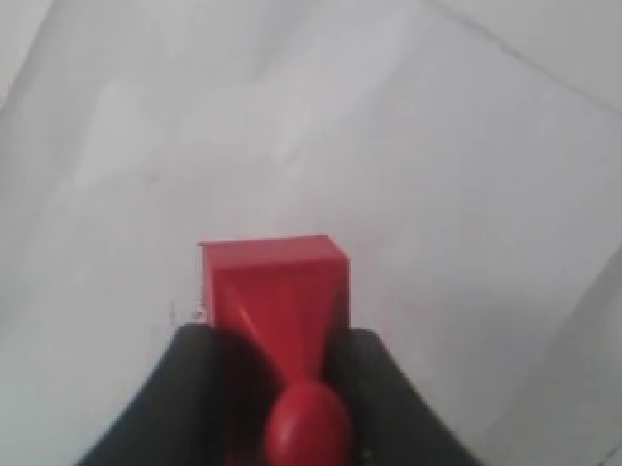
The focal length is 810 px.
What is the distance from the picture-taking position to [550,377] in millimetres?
177

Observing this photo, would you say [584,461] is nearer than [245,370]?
No

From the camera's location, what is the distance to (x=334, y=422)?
97 millimetres

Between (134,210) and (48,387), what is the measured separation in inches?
1.56

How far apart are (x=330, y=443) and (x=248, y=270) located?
0.093 ft

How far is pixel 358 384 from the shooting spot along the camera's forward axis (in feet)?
0.35

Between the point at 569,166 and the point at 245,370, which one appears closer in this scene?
the point at 245,370

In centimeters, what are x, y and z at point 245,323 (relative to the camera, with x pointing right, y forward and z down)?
(-0.9, 11.0, 1.2)

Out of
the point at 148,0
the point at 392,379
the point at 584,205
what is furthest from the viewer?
the point at 584,205

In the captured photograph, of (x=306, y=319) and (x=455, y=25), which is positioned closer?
(x=306, y=319)

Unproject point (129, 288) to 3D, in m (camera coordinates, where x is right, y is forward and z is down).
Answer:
(-0.036, 0.159, 0.011)

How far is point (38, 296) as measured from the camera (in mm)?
157

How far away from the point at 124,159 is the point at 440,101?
63mm

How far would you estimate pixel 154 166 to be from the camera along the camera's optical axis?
15.5 cm

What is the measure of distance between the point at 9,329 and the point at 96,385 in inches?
0.80

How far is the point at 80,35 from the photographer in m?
0.15

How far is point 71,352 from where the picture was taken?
0.16m

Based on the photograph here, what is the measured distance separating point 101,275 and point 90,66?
0.132 feet

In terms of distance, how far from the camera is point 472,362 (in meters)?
0.17

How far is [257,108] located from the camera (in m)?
0.16

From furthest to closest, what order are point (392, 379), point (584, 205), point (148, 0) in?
point (584, 205) → point (148, 0) → point (392, 379)

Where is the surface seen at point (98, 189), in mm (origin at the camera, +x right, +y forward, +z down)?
(-41, 155, -8)

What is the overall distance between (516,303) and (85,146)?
3.66 inches
